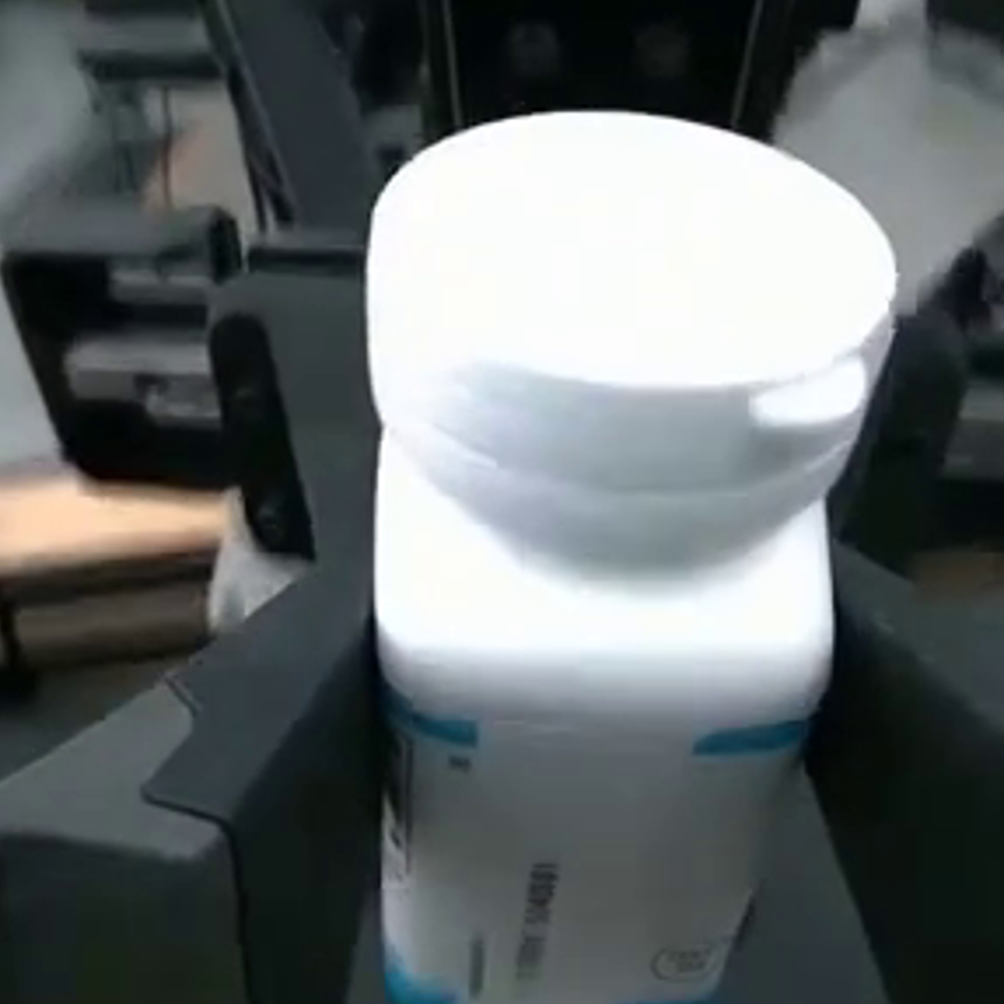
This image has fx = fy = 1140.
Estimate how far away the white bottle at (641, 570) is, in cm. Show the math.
True size ≈ 3.4 cm
Edges: (376, 570), (827, 570)
Apparent size = 827 - 376 = 451 px
Depth = focal length × true size / apparent size = 1140 × 3.4 / 451 = 8.6 cm
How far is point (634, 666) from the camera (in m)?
0.08
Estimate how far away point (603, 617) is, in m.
0.08
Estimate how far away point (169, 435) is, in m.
0.20
